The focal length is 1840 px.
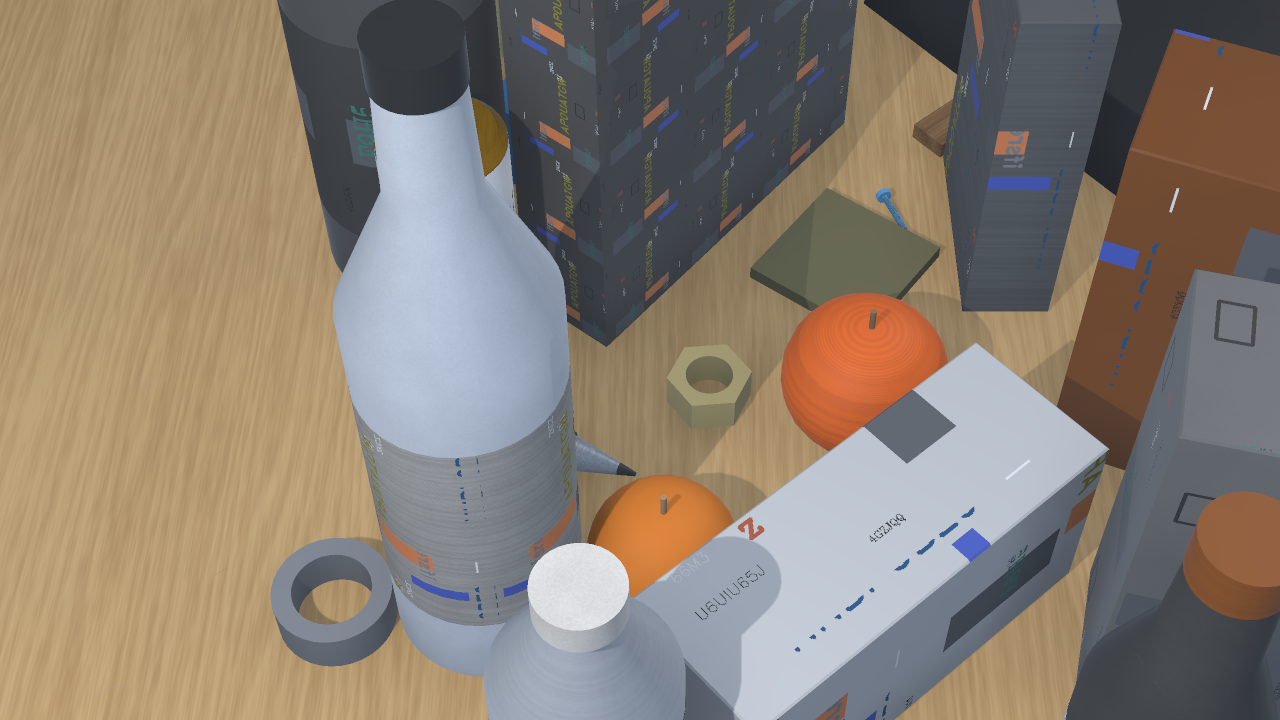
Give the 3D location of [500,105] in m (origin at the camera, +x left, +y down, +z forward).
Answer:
(0.060, -0.110, 0.794)

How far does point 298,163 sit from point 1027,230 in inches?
13.90

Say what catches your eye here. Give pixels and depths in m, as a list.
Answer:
- bolt (885, 198): 0.873 m

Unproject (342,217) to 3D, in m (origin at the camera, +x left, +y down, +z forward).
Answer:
(0.132, -0.063, 0.812)

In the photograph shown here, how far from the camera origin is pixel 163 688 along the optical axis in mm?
722

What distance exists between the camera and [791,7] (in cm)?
79.7

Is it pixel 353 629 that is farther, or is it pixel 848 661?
pixel 353 629

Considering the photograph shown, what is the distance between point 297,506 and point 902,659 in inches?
10.49

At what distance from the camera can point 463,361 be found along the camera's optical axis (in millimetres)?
573

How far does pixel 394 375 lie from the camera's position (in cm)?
57.8

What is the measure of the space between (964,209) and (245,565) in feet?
1.156

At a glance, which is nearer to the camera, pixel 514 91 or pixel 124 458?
pixel 514 91

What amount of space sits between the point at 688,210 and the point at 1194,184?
0.802ft

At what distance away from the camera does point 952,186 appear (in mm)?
865

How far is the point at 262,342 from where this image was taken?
82.9 cm

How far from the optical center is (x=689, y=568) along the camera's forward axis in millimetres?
650

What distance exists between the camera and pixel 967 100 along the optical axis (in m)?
0.822
